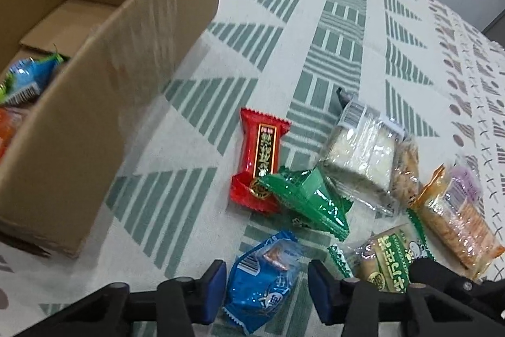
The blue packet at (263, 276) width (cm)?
3.1

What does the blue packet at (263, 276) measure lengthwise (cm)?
5.1

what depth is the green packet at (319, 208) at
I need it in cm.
14.9

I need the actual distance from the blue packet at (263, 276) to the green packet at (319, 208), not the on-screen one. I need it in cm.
4.3

